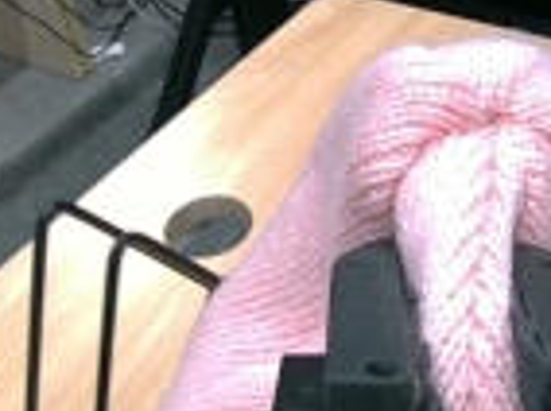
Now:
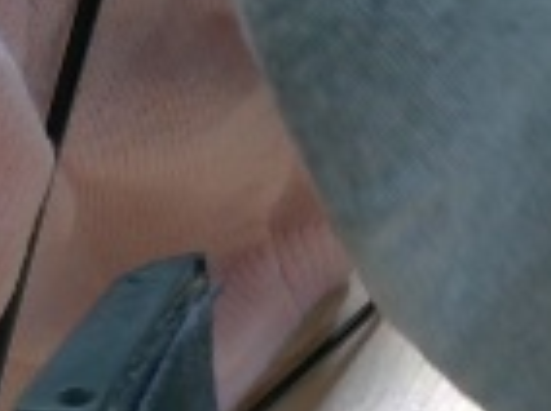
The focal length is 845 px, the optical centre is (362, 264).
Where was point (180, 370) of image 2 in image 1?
on the gripper
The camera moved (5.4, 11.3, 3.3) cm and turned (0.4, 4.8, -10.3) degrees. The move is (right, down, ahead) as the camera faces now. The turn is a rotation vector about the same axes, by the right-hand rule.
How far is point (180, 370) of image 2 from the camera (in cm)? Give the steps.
Match in image 1: it moves with the camera, so can't triangulate
Depth ≈ 8.9 cm
